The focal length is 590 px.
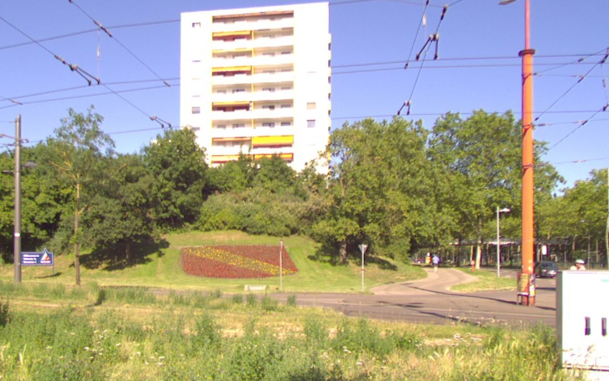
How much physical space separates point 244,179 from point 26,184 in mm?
22485

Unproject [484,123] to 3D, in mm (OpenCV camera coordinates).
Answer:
(21024, -7487, 75204)

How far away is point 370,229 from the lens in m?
46.1

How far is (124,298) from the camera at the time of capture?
18843mm

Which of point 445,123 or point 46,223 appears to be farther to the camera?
point 445,123

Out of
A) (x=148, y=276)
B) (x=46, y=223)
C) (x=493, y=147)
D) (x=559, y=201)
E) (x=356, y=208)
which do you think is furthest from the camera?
(x=559, y=201)

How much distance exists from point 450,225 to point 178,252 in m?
35.7

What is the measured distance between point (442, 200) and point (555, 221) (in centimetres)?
2055

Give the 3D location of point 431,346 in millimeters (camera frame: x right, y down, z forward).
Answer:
(2184, 2634, 10428)

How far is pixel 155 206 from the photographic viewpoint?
150 feet

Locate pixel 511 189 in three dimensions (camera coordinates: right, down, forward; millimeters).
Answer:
(23504, 85, 72449)

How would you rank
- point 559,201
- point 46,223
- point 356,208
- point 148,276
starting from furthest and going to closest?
point 559,201, point 46,223, point 356,208, point 148,276

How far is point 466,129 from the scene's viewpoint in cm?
7682

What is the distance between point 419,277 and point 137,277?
2415cm

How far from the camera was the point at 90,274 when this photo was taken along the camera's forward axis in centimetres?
4469

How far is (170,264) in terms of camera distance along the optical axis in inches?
1815

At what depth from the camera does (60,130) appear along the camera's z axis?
2381 centimetres

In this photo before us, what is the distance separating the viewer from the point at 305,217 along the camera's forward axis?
54168mm

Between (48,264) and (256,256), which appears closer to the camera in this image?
(48,264)

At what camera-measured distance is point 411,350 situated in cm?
954

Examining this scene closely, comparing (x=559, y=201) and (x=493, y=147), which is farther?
(x=559, y=201)

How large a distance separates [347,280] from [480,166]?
36.1m

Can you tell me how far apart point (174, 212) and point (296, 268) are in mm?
12582
